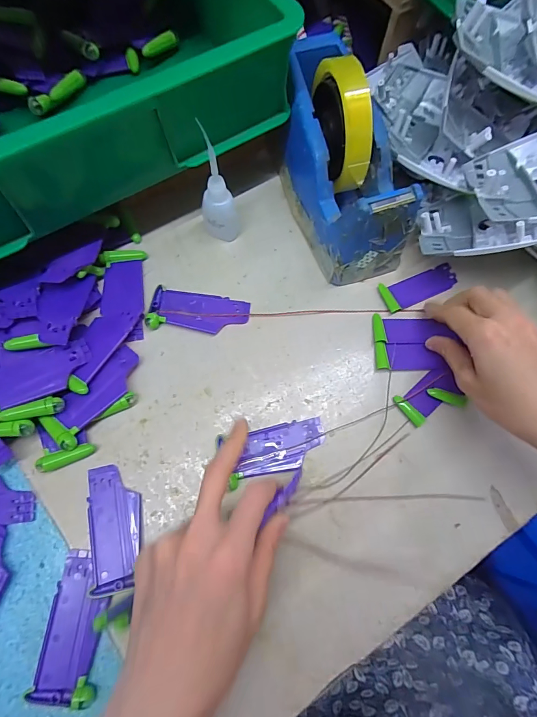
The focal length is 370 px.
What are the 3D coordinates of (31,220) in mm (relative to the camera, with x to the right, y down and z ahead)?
(-175, -102, 270)

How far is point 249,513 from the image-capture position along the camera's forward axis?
21.9 centimetres

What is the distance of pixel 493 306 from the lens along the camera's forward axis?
0.912 feet

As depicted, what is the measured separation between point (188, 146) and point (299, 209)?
12.0 centimetres

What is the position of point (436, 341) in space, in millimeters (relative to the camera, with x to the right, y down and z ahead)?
(145, -14, 315)

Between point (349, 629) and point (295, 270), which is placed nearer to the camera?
point (349, 629)

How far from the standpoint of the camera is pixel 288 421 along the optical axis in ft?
1.025

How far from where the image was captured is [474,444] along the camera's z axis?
311mm

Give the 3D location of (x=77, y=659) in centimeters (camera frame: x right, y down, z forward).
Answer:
(-13.1, 20.6, 25.0)

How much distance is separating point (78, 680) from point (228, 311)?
290mm

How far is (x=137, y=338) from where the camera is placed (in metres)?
0.331

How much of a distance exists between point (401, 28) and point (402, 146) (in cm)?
13.4

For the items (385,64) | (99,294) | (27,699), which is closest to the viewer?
(27,699)

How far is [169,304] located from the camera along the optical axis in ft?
1.110

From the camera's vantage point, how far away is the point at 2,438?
283 millimetres

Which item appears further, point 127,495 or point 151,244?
point 151,244

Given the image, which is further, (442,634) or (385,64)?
(385,64)

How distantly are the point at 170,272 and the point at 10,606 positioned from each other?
29.0 cm

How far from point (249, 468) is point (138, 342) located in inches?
5.89

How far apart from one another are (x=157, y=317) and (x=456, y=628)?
0.415 m

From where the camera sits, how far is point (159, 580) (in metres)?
0.203

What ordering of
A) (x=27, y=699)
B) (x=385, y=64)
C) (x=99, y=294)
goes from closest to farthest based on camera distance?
(x=27, y=699) < (x=99, y=294) < (x=385, y=64)

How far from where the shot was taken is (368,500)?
29.6 cm
